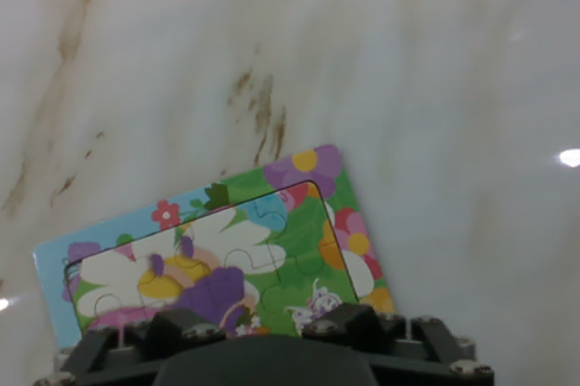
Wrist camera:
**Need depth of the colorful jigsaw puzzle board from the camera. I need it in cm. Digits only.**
28

